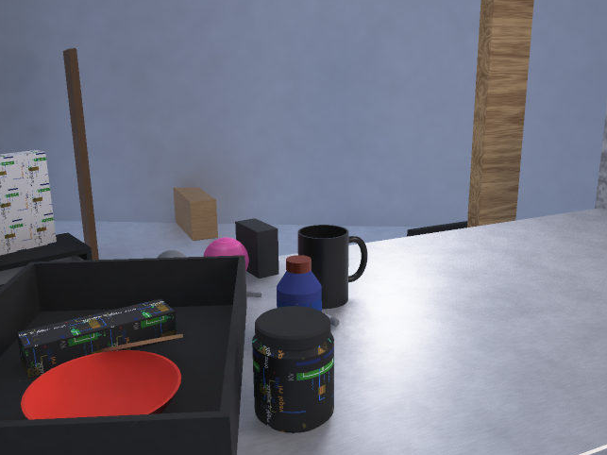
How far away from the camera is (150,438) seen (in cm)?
46.6

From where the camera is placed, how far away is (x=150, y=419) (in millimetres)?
463

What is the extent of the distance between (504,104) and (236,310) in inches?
55.00

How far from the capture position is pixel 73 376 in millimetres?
621

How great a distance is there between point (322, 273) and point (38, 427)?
1.481ft

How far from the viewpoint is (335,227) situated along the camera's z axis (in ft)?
2.899

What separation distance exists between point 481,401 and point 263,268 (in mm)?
445

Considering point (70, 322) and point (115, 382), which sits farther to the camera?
point (70, 322)

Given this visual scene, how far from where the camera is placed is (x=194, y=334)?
768 mm

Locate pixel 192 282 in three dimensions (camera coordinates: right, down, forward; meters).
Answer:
(-0.158, 0.079, 0.847)

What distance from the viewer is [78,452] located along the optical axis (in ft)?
1.527

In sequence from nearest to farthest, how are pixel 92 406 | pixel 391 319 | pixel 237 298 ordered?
pixel 92 406, pixel 237 298, pixel 391 319

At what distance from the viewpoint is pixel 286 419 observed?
1.833 ft

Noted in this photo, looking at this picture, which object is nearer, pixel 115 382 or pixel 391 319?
pixel 115 382

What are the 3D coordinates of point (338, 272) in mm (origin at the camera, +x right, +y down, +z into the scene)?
(49, 63, 841)

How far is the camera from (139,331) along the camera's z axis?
0.727m

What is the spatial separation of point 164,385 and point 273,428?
0.125 metres
